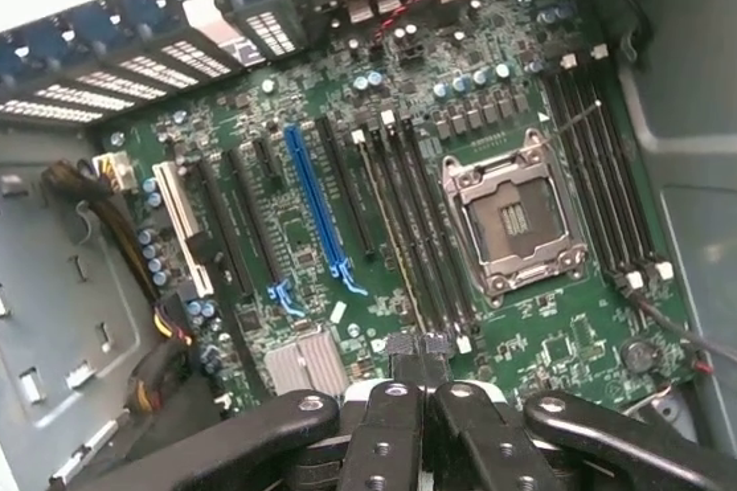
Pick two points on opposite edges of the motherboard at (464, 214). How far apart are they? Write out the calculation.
Actual size ≈ 30.3 cm
Opposite edges: (191, 321), (635, 149)
Size in the image = √((635 − 191)² + (321 − 149)²) = 476 px
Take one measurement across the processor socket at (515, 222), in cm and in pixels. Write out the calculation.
Actual size ≈ 8.3 cm
Opposite edges: (494, 157), (535, 280)
Size in the image = √((535 − 494)² + (280 − 157)²) = 130 px
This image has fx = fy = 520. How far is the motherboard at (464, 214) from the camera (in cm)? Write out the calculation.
Depth = focal length × actual size / size in the image = 520 × 30.3 / 476 = 33.1 cm
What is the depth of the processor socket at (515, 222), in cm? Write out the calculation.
Depth = focal length × actual size / size in the image = 520 × 8.3 / 130 = 33.2 cm
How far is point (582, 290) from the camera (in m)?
0.341
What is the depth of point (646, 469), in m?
0.085
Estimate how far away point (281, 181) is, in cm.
33.1
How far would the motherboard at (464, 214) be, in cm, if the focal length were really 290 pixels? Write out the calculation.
Depth = focal length × actual size / size in the image = 290 × 30.3 / 476 = 18.5 cm
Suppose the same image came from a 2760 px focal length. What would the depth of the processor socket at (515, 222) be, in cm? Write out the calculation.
Depth = focal length × actual size / size in the image = 2760 × 8.3 / 130 = 176.2 cm
